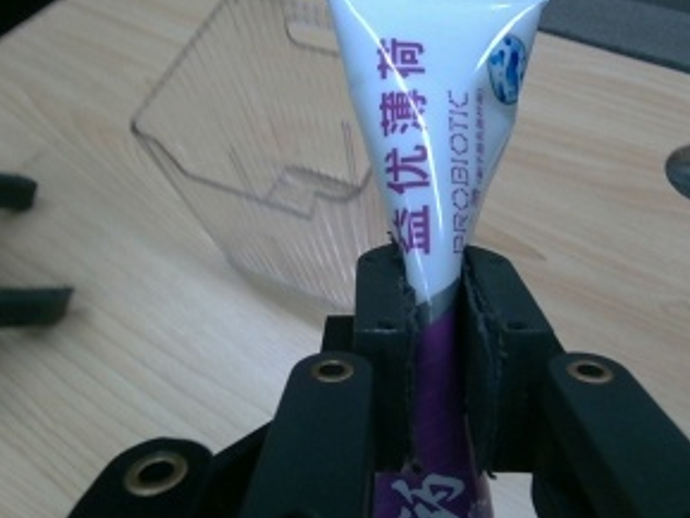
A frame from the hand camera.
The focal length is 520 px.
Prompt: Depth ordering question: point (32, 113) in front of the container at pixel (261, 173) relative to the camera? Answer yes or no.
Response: No

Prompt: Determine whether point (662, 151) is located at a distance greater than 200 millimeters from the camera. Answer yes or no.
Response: Yes

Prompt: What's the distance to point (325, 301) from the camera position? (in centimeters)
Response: ~28.6 centimeters

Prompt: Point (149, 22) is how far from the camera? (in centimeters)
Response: ~45.2 centimeters

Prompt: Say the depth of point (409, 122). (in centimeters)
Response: ~8.5 centimeters

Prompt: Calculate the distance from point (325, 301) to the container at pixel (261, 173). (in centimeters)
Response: ~9.2 centimeters

